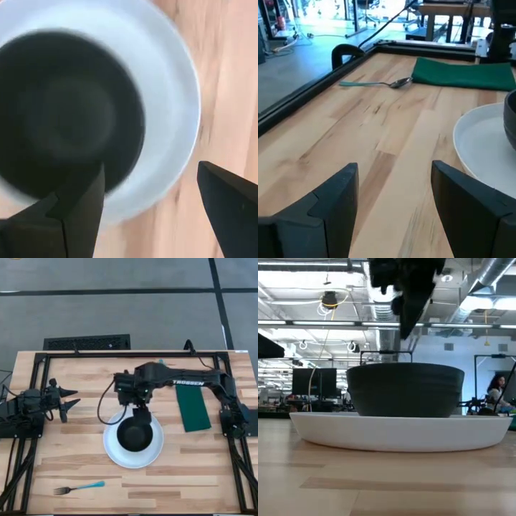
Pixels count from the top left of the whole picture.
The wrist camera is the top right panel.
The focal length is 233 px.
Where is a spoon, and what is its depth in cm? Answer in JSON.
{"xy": [381, 83], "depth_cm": 54.8}
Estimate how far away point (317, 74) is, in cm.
303.7
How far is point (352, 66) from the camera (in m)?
0.630
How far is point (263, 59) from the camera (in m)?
3.485
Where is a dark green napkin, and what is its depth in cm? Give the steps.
Location: (463, 74)
Edge pixels: (412, 70), (514, 77)
Span in the image = √((514 - 412)² + (77 - 70)²) = 102 px
Real span ≈ 23.2 cm
Distance from the camera = focal length × real span / span in the image = 233 × 23.2 / 102 = 53.0 cm
